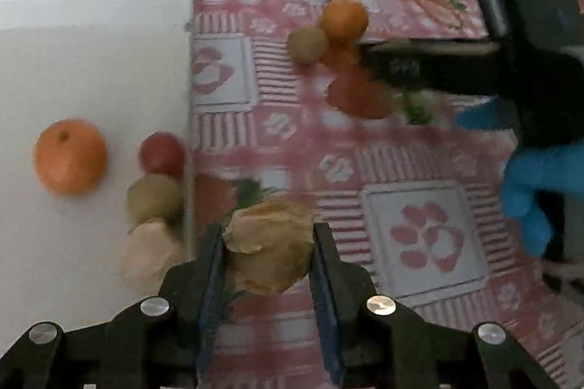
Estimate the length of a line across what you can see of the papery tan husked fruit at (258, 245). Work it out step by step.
Real size ≈ 2.5 cm
Endpoints: (226, 245), (312, 245)
Apparent size = 312 − 226 = 86 px
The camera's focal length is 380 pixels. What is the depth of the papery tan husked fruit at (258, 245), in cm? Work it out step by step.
Depth = focal length × real size / apparent size = 380 × 2.5 / 86 = 11.0 cm
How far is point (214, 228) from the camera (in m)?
0.112
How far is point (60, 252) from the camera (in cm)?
15.2
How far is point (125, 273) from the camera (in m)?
0.141
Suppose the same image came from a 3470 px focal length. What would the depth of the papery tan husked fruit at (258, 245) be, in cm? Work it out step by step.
Depth = focal length × real size / apparent size = 3470 × 2.5 / 86 = 100.9 cm
